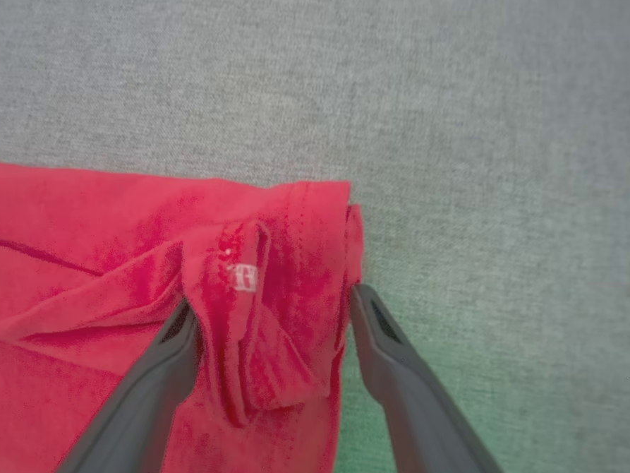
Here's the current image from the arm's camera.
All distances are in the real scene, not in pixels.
The point at (189, 114) to the point at (60, 202), how far? Roughly is fine.
Answer: 0.06 m.
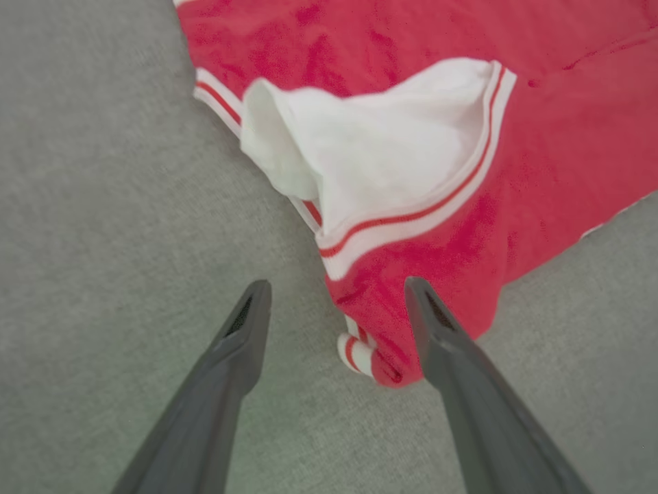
The point at (25, 298) to the point at (51, 180), how far? Roughly is fine.
Answer: 0.05 m.
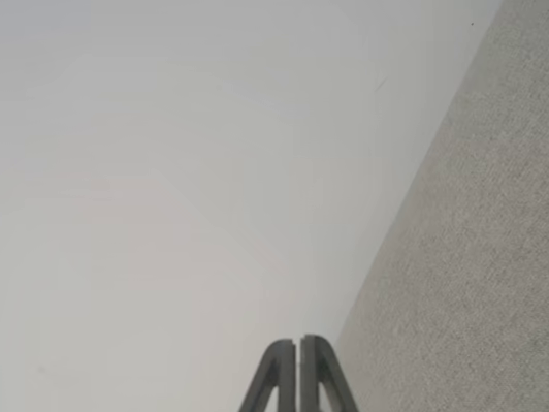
The point at (423, 195) to the point at (425, 392), how far? Roughly is fine.
Answer: 0.15 m.
